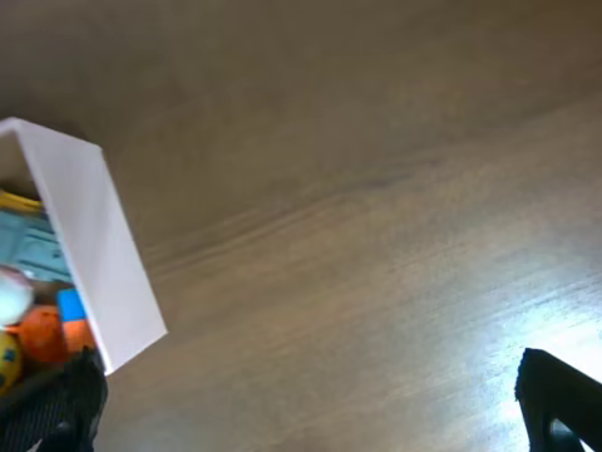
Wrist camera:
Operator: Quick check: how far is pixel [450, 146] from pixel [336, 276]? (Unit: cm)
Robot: About 15.6 centimetres apart.
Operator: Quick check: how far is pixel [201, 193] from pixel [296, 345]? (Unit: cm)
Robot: About 16.4 centimetres apart.
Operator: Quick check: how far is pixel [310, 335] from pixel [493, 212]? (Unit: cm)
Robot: About 19.8 centimetres apart.
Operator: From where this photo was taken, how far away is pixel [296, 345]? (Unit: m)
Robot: Close to 0.371 metres.
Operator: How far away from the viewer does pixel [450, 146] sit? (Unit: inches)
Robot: Estimated at 14.3 inches.
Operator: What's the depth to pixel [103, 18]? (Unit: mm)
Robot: Its depth is about 378 millimetres.
